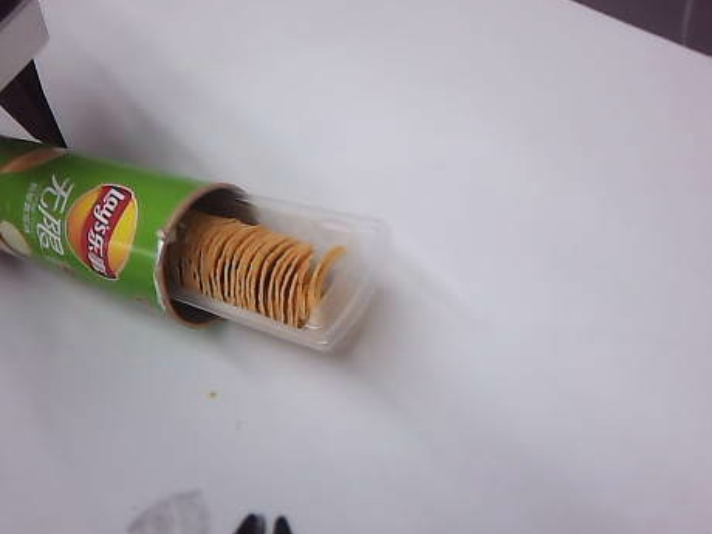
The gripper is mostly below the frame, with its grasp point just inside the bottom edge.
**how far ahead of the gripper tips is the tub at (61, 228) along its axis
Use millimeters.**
220mm

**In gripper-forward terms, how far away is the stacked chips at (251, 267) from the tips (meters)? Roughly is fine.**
0.19m

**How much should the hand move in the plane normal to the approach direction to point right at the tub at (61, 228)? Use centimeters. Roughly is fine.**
12cm left and 8cm down

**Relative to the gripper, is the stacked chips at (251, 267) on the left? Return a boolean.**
true

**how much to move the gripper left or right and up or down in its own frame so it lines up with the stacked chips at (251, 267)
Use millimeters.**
28mm left and 77mm down

